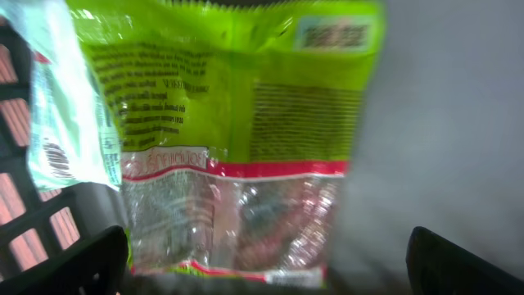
<question>How far ahead of the fingertips, along the approach axis, is the packet at (232, 82) (mm)? Use a full sentence.</question>
<answer>The axial distance from the jaws to the packet at (232, 82) is 79 mm.</answer>
<question>From the wrist camera view, is the packet at (232, 82) on the gripper's left side? (Y/N)</question>
<answer>Y</answer>
<question>What vertical jog, in the gripper's own frame, puts the fingertips in line with the packet at (232, 82) (mm)? Use a full sentence.</question>
<answer>According to the wrist camera, the packet at (232, 82) sits relative to the claw's center line at 40 mm up.</answer>
